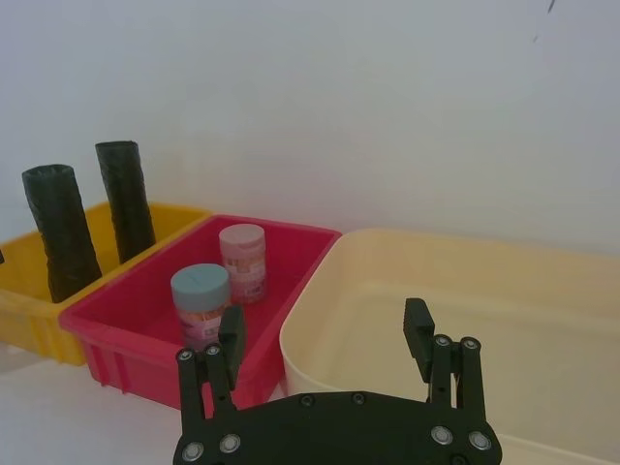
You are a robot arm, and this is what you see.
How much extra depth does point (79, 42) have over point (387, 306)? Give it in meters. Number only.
0.111
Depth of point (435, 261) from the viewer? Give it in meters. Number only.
0.425
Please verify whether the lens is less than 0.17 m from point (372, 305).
nope
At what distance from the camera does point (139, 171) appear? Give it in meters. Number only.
0.443
